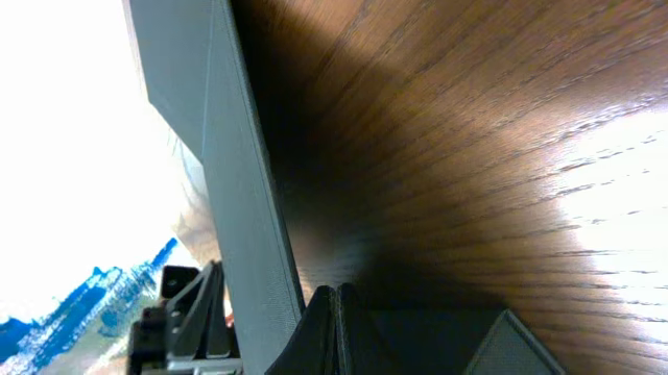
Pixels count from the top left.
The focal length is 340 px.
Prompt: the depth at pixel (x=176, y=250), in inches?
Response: Roughly 44.2 inches from the viewpoint.

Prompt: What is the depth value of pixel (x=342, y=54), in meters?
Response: Roughly 0.110 meters.

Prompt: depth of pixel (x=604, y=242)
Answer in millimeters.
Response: The depth is 85 millimeters.

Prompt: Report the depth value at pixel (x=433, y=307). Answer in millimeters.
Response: Close to 163 millimeters.

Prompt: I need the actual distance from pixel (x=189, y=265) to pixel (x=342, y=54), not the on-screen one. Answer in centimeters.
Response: Close to 116.4 centimeters.

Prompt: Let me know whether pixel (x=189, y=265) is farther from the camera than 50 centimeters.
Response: yes

